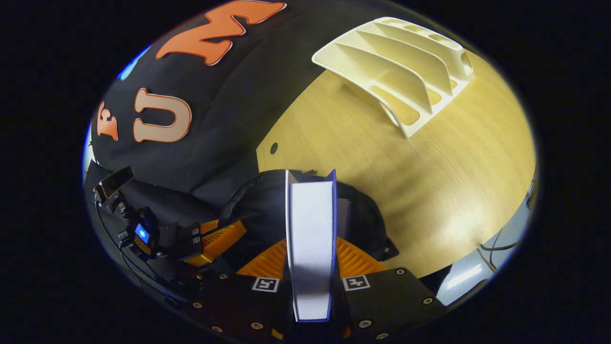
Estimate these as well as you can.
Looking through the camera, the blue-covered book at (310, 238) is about 103 millimeters away.
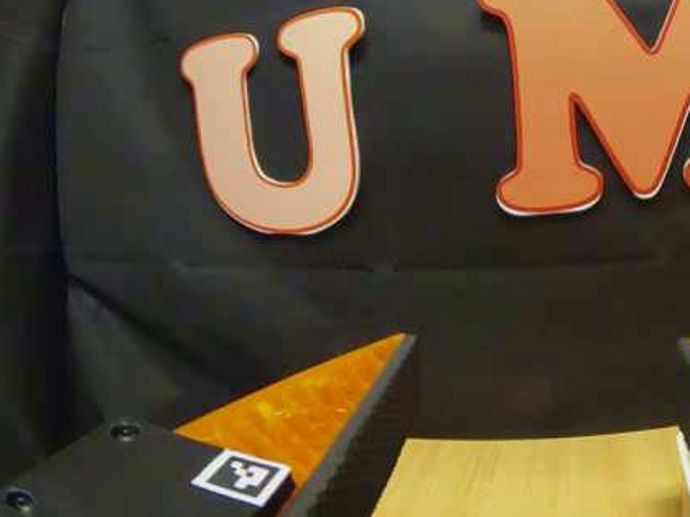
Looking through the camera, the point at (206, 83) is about 744 millimeters away.
